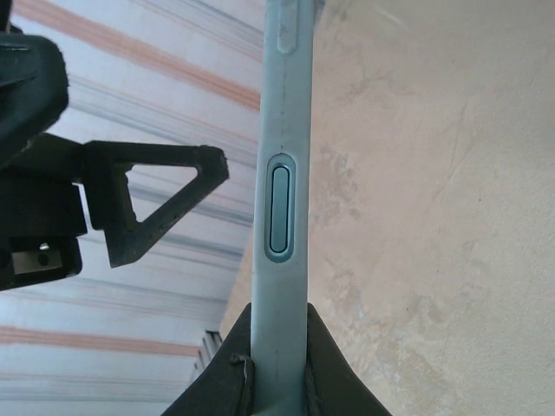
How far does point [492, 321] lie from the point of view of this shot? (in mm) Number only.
215

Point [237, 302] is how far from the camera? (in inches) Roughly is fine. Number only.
24

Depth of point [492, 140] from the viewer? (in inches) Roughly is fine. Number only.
10

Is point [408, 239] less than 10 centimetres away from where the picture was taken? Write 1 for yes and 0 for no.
0

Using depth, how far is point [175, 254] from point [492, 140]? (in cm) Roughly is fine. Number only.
56

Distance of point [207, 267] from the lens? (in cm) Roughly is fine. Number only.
68

